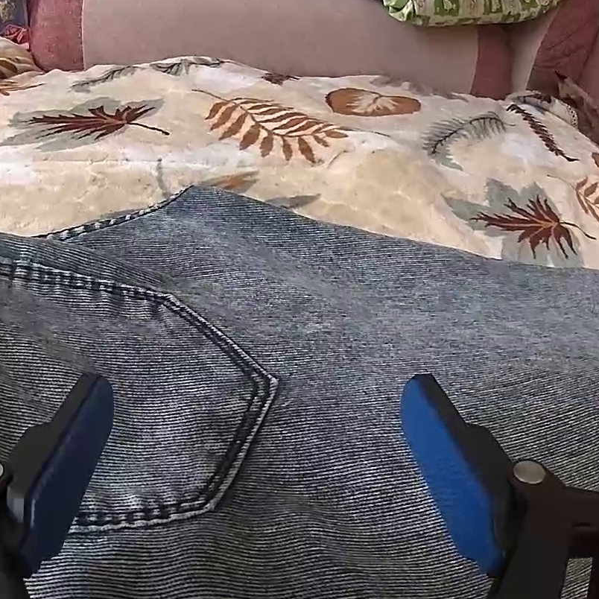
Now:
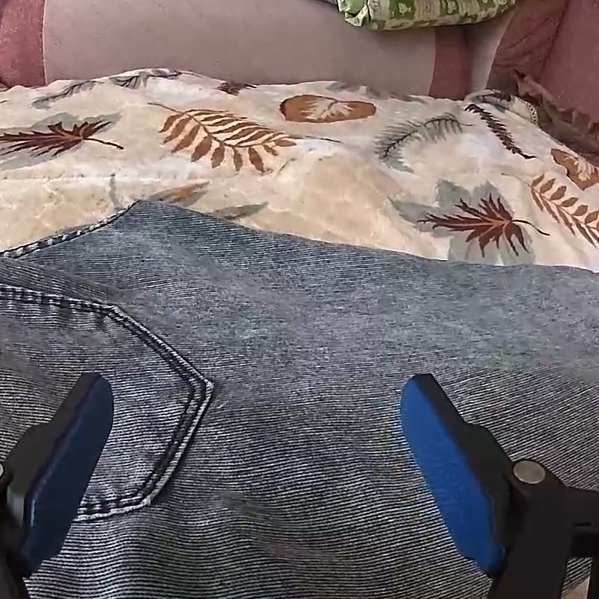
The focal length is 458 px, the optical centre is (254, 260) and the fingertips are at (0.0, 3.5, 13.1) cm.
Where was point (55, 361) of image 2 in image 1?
[107, 352]
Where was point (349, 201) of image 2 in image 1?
[402, 196]
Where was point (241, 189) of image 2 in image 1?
[291, 179]
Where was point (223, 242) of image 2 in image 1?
[282, 232]
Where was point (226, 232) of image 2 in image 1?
[285, 221]
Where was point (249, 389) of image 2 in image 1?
[315, 386]
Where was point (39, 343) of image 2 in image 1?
[90, 332]
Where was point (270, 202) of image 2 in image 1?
[323, 193]
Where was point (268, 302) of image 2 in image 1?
[330, 296]
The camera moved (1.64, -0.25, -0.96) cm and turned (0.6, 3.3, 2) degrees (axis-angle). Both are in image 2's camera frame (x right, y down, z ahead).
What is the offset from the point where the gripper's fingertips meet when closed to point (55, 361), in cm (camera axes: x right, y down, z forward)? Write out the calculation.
In image 1: (107, 352)
Lens distortion: too large to triangulate
Depth by eye ≈ 16.2 cm
Right of the camera ≈ -7.7 cm
Down from the camera ≈ 3.9 cm
From the fingertips = (right, down, depth) - fingertips = (-7.7, 3.9, 16.2) - (0.0, 3.5, 13.1) = (-7.7, 0.4, 3.1) cm
Between the fingers? no
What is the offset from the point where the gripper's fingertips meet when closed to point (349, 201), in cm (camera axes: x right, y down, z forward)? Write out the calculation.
In image 1: (402, 196)
Lens distortion: too large to triangulate
Depth by eye ≈ 32.0 cm
Right of the camera = (x - centre x) · depth / focal length = (349 - 254) · 32.0 / 458 = 6.6 cm
Down from the camera = (y - centre y) · depth / focal length = (201 - 260) · 32.0 / 458 = -4.1 cm
From the fingertips = (right, down, depth) - fingertips = (6.6, -4.1, 32.0) - (0.0, 3.5, 13.1) = (6.6, -7.6, 18.9) cm
Between the fingers? no
